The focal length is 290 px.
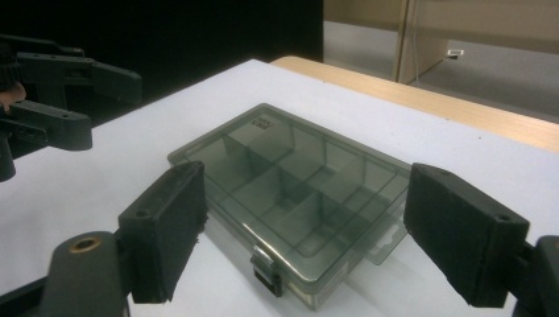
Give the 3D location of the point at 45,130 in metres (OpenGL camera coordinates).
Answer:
(-0.135, 0.016, -0.164)

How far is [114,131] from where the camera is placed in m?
0.433

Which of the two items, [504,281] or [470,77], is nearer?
[504,281]

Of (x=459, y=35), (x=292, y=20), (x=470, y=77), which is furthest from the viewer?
(x=470, y=77)

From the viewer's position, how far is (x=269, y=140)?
311 mm

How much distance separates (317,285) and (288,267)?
0.020m

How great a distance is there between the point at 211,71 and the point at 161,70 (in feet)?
0.603

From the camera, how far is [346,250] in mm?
187

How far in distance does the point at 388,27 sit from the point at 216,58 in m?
1.118

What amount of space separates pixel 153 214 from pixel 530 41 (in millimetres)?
1699

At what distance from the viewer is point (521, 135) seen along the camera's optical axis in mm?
347

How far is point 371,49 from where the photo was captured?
7.600ft

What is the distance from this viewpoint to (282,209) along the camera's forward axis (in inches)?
10.65

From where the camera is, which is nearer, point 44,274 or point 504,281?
point 504,281

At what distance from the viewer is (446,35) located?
146.6cm

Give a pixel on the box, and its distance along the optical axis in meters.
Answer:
[297,192], 0.258 meters

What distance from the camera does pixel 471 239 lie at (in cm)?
7.1

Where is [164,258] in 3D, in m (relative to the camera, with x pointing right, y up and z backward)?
(-0.027, -0.023, -0.067)
